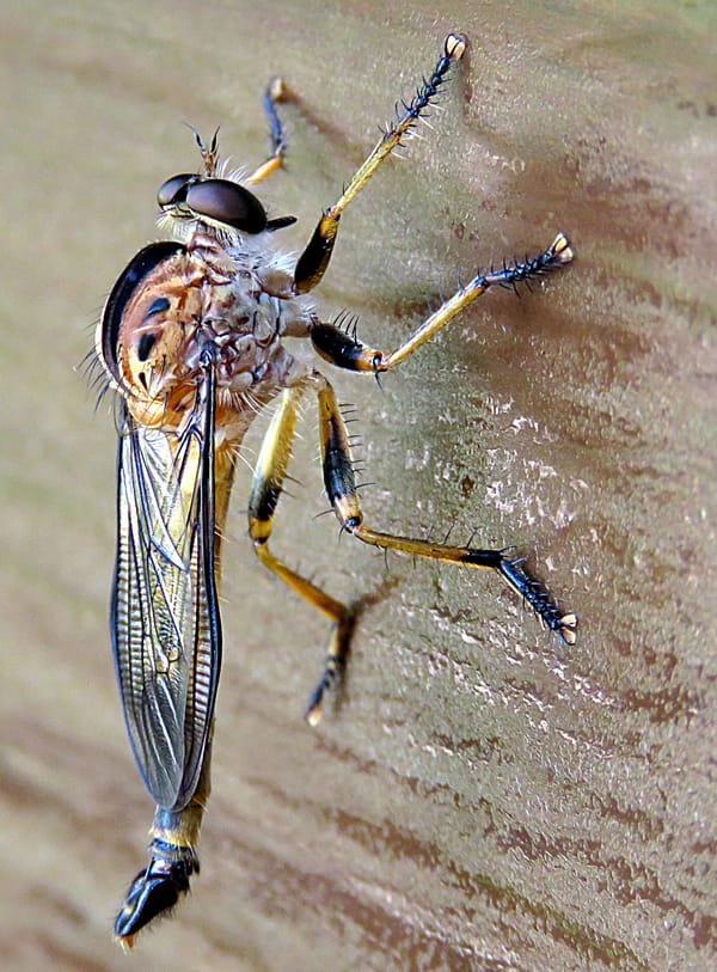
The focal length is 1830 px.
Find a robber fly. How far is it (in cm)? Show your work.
Location: (196, 435)
Edges: (132, 937), (282, 91)
Span in pixels = sqrt((282 - 132)^2 + (937 - 91)^2) = 859 px
Actual span: about 2.2 cm
Depth = focal length * actual span / span in pixels = 1830 * 2.2 / 859 = 4.7 cm
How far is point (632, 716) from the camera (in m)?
0.04
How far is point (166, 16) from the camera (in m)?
0.05
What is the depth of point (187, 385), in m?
0.05
